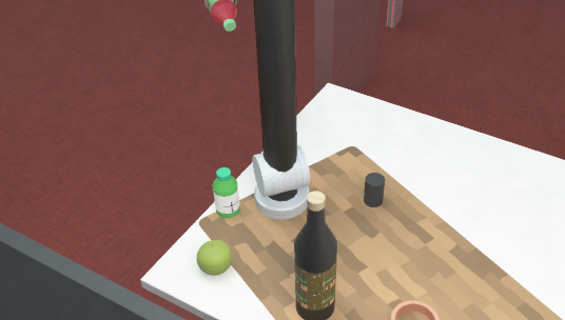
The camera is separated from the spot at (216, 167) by 2.56 m.
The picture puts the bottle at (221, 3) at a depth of 1.60 m.
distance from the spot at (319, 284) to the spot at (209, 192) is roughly 1.38 m
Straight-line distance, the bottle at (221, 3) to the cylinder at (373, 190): 0.61 m.
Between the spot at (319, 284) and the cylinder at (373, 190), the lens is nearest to the spot at (319, 284).
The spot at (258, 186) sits 1.41 m from the camera.
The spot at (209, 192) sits 2.46 m from the camera.
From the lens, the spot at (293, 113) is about 1.26 m away.
